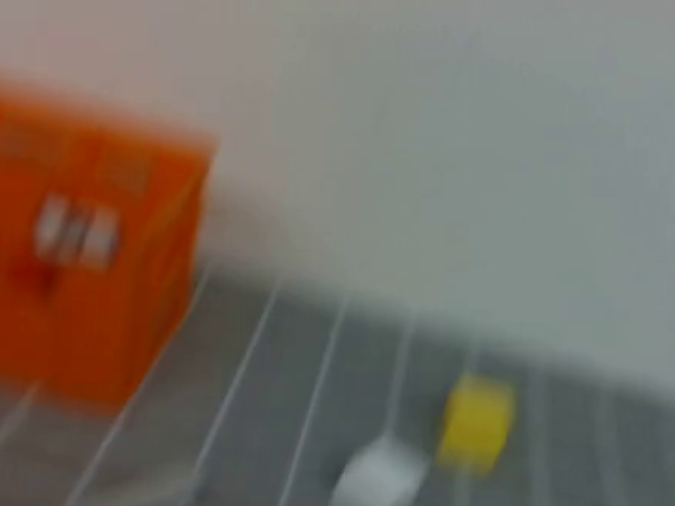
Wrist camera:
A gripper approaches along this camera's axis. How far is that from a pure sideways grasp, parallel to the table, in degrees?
29
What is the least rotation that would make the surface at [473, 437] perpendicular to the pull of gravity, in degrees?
90
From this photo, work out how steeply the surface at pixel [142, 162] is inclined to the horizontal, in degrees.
89
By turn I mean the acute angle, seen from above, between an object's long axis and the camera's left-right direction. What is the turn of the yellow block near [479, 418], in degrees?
74
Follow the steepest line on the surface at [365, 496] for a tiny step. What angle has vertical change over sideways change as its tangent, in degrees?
86
